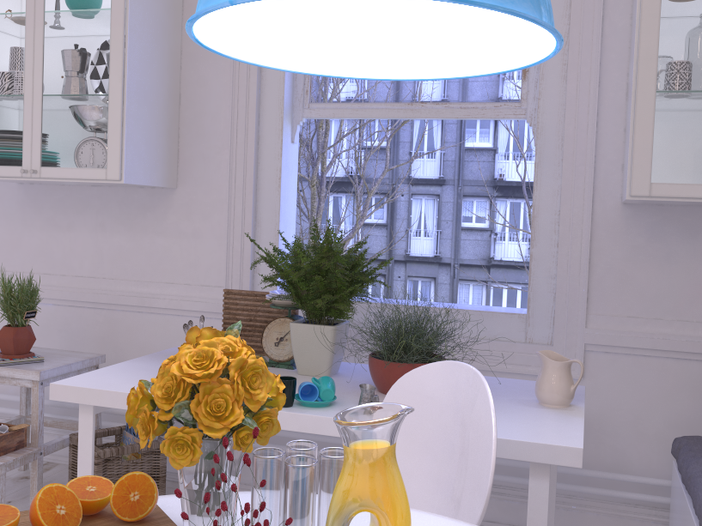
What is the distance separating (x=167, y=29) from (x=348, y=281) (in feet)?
4.54

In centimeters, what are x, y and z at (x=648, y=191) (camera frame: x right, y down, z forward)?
(91, -22, 232)

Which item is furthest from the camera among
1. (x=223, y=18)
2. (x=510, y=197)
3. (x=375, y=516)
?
(x=510, y=197)

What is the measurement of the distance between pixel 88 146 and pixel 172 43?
1.91 feet

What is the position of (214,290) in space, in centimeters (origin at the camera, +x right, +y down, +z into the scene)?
(-57, 12, 322)

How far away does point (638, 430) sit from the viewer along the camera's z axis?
2735mm

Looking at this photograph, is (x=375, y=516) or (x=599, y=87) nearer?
(x=375, y=516)

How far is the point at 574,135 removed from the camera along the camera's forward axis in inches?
108

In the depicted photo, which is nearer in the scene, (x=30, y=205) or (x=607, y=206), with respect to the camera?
(x=607, y=206)

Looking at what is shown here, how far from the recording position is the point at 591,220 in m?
2.75

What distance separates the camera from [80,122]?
292 centimetres

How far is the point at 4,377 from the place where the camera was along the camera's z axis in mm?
2872

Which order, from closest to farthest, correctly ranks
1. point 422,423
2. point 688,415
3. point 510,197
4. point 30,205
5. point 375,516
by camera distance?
point 375,516 < point 422,423 < point 688,415 < point 30,205 < point 510,197

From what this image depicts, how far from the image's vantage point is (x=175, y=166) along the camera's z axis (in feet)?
10.6

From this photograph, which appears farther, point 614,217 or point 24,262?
point 24,262

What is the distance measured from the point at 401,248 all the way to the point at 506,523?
3725 millimetres

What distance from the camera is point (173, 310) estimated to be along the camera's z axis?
3.27 meters

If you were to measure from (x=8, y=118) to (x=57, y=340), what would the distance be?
40.3 inches

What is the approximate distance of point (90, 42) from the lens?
9.48ft

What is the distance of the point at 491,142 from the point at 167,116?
3560 mm

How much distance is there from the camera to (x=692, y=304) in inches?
105

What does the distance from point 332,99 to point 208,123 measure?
21.0 inches

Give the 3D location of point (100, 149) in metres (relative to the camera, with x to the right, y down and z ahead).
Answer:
(-0.95, -0.43, 2.90)
